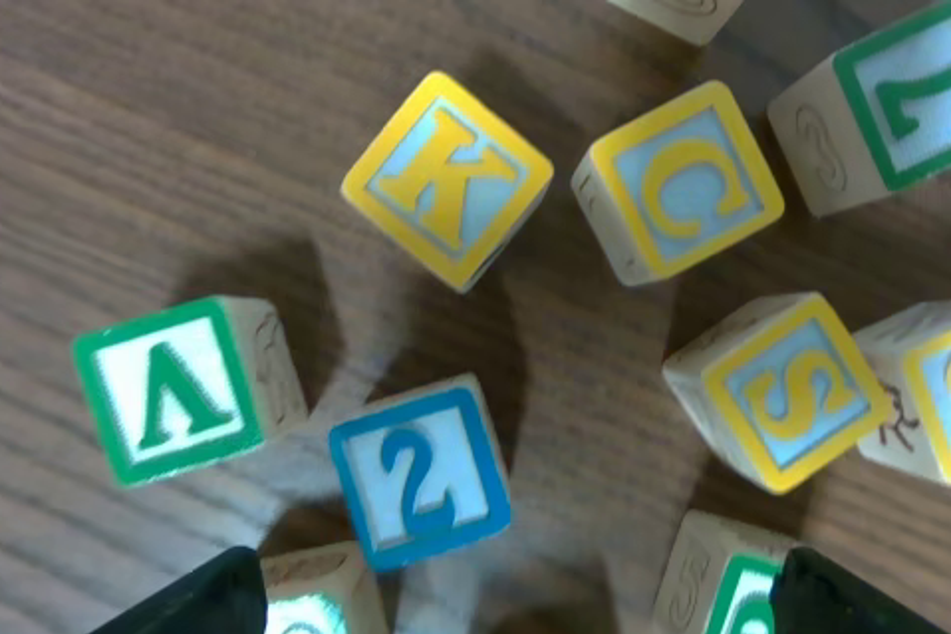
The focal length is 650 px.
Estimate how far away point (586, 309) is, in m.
0.154
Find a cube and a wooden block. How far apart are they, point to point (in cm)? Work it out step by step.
Cube: at (900, 108), depth ≈ 12.4 cm
Wooden block: at (189, 380), depth ≈ 12.1 cm
Gap in the image plane ≈ 14.6 cm
Depth gap = 12.4 − 12.1 = 0.3 cm
Distance = √(gap in the image plane² + depth gap²) = √(14.6² + 0.3²) = 14.6 cm
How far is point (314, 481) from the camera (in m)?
0.153
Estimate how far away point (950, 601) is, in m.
0.162
